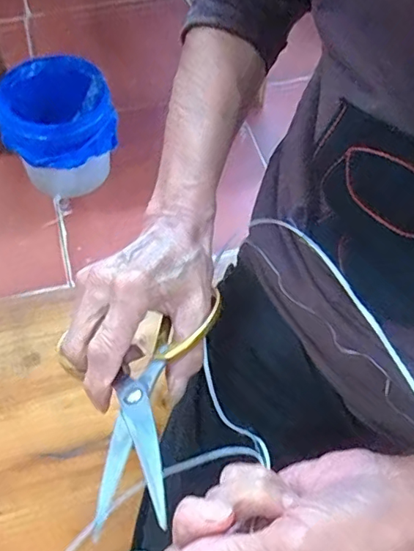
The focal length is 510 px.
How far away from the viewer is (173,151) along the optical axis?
13.84 inches

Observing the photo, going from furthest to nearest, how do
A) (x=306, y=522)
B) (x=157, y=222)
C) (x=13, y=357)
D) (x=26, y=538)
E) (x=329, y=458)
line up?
(x=13, y=357), (x=26, y=538), (x=157, y=222), (x=329, y=458), (x=306, y=522)

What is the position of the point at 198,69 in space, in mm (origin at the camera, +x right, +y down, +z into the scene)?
(-7, -139, 359)

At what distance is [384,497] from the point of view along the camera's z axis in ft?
0.68

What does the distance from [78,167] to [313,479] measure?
976 mm

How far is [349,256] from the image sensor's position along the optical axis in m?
0.28

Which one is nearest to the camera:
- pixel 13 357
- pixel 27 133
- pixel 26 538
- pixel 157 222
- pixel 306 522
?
pixel 306 522

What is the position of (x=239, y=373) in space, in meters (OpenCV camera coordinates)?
(0.022, 0.068, 0.352)

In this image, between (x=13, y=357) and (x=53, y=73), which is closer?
(x=13, y=357)

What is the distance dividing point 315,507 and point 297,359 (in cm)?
14.4

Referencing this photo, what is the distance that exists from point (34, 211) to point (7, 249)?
4.59 inches

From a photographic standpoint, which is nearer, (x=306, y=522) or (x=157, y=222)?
(x=306, y=522)

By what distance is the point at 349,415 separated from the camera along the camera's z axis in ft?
1.03

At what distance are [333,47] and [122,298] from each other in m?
0.16

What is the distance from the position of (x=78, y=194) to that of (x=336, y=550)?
1.07m

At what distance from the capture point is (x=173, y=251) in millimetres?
311

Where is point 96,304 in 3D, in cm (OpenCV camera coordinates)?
(-6.4, 1.7, 28.9)

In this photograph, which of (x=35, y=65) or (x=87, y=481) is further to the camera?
(x=35, y=65)

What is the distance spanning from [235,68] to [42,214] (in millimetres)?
968

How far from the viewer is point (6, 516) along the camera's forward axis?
1.290 ft

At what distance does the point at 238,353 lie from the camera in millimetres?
355

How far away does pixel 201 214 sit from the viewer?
33.3 centimetres

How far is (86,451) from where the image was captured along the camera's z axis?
425 mm
